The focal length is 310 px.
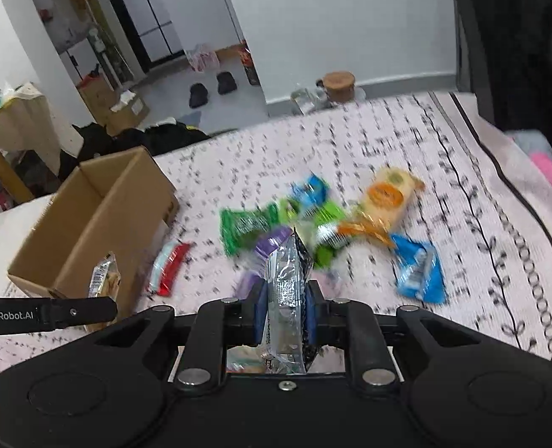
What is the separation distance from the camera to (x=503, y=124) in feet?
0.839

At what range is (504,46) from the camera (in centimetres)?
21.8

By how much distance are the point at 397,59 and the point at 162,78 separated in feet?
7.185

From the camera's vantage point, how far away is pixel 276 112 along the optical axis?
4.685 ft

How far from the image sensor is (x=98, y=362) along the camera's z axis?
0.187 ft

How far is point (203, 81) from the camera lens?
2082 millimetres

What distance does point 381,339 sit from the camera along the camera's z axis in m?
0.073

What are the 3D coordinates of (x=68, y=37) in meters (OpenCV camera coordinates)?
(-2.002, -1.731, 2.107)

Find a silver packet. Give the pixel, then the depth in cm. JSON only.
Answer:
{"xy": [285, 283], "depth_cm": 13.1}

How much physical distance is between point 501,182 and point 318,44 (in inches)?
46.58

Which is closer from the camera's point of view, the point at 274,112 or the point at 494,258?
the point at 494,258

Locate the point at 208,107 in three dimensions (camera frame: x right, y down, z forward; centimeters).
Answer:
(-40.3, -68.8, 174.9)

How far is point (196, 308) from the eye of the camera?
303 millimetres

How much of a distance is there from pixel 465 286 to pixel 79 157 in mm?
1609

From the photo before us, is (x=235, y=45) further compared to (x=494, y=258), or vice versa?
(x=235, y=45)

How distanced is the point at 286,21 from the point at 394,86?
56.9 cm

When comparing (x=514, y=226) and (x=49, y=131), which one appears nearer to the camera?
(x=514, y=226)

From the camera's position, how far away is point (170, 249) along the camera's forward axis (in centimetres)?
36.1
